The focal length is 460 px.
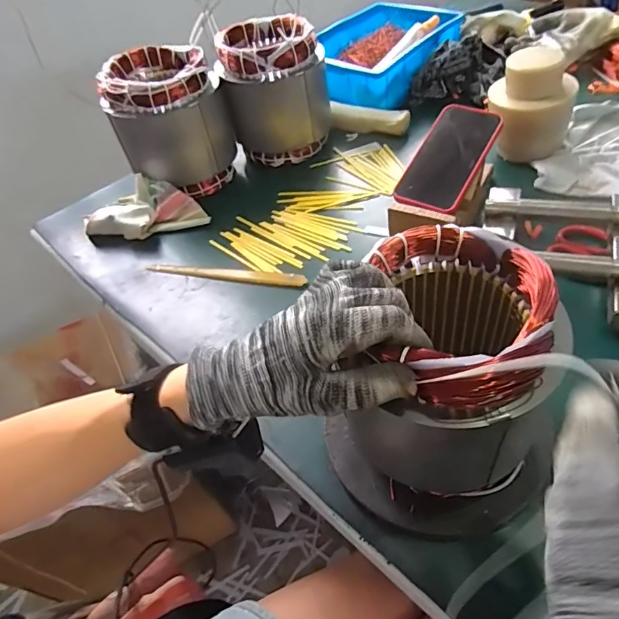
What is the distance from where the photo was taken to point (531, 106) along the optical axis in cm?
59.8

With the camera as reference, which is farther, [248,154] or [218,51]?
[248,154]

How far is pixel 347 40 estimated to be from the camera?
88.3cm

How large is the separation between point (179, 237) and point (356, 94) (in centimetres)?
36.9

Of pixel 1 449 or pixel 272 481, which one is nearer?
pixel 1 449

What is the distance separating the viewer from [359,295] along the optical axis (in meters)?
0.263

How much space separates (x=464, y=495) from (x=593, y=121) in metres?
0.624

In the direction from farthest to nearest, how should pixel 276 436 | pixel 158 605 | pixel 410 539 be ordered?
pixel 158 605
pixel 276 436
pixel 410 539

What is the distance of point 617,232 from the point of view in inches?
19.48

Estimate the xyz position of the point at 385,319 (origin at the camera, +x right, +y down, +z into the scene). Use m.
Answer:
(0.041, 0.006, 0.247)

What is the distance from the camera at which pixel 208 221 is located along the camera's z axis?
2.157 feet

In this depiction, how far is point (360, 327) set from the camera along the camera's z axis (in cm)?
24.8

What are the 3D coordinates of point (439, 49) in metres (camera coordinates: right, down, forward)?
(0.214, -0.421, 0.763)

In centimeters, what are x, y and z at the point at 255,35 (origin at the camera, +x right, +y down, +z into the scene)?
(-7.6, -40.0, 71.0)

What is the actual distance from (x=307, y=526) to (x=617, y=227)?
0.894 meters

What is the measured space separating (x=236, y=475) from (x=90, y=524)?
359 mm

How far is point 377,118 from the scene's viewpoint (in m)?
0.745

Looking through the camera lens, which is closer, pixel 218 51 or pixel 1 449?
pixel 1 449

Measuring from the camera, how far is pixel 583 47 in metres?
0.792

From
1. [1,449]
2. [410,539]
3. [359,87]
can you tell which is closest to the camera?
[1,449]

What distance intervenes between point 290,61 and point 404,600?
679 mm

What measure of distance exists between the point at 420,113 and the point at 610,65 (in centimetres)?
33.5

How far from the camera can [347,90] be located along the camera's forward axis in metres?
0.763
